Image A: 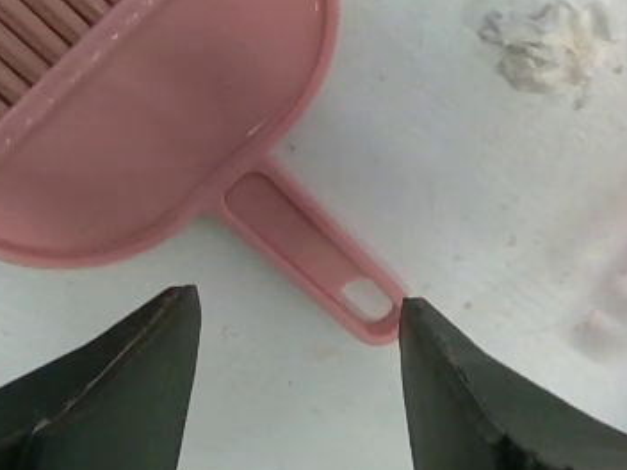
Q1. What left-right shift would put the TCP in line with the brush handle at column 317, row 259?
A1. 0.6 centimetres right

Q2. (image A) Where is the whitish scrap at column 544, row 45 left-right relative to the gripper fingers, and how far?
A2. 6.5 centimetres right

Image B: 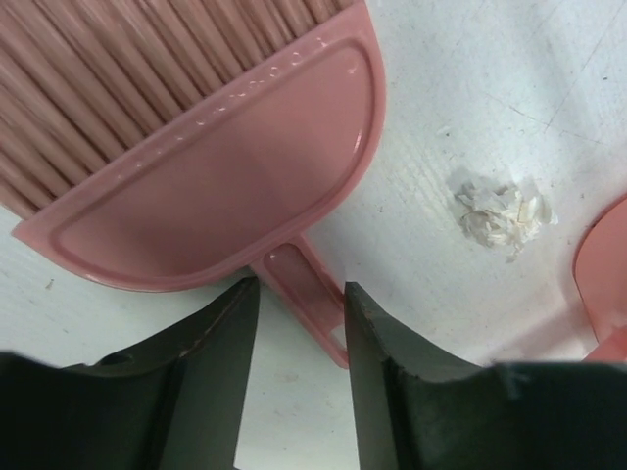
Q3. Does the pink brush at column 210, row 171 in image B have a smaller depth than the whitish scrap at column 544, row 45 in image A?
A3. yes

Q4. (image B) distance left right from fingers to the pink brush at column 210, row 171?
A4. 2.6 centimetres left

